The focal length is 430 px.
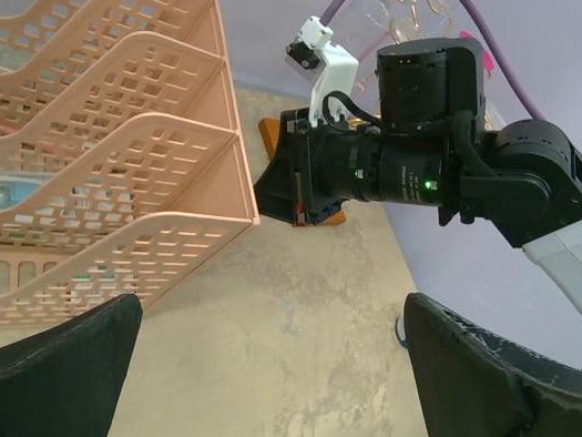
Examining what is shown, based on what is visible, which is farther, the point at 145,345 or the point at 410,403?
the point at 410,403

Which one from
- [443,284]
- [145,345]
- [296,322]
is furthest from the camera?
[443,284]

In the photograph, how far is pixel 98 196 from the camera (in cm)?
39.7

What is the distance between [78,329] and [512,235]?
28.6 cm

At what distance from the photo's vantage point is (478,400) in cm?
8.8

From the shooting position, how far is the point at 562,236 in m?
0.289

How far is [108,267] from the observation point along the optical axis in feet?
1.125

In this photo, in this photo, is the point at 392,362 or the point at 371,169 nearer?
the point at 371,169

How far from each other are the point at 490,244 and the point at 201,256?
0.632 meters

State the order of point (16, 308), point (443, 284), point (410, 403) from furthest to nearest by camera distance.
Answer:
point (443, 284)
point (410, 403)
point (16, 308)

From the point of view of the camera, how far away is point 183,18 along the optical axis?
0.429 m

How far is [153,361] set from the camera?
50.2 centimetres

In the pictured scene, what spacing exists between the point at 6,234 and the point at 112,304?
14.66 inches

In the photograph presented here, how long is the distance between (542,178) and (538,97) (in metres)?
0.579

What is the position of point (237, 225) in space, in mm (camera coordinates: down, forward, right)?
(5, 319, -39)

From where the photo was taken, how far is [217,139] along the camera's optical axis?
35.4 centimetres

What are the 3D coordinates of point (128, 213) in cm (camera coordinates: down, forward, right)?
(-0.5, 43.4, -16.4)

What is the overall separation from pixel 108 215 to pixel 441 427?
1.298ft

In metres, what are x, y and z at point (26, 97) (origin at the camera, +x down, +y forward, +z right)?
(-0.134, 0.479, -0.293)

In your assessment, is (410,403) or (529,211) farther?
(410,403)

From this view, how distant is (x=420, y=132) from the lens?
0.302m

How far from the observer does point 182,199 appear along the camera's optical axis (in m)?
0.422

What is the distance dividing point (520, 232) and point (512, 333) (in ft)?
1.884
